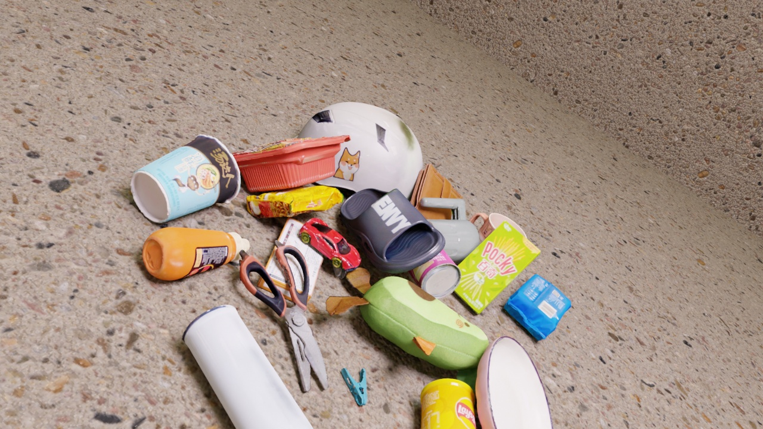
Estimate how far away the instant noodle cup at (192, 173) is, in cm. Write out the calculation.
Edge pixels: (132, 196), (236, 161)
Real size ~ 15.7 cm
Size in the image = sqrt((236 - 132)**2 + (196 - 161)**2) = 110 px
Focal length ~ 550 px
Distance from the camera = focal length * real size / size in the image = 550 * 15.7 / 110 = 78.5 cm
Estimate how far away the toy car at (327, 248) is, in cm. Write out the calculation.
Edge pixels: (305, 222), (353, 269)
Real size ~ 10.4 cm
Size in the image = sqrt((353 - 305)**2 + (269 - 222)**2) = 67 px
Distance from the camera = focal length * real size / size in the image = 550 * 10.4 / 67 = 85.4 cm
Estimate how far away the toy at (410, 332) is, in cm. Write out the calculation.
Edge pixels: (326, 300), (475, 377)
Real size ~ 24.1 cm
Size in the image = sqrt((475 - 326)**2 + (377 - 300)**2) = 168 px
Distance from the camera = focal length * real size / size in the image = 550 * 24.1 / 168 = 78.9 cm
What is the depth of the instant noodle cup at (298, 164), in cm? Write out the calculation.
Edge pixels: (237, 164), (350, 138)
Real size ~ 19.5 cm
Size in the image = sqrt((350 - 237)**2 + (164 - 138)**2) = 116 px
Distance from the camera = focal length * real size / size in the image = 550 * 19.5 / 116 = 92.5 cm
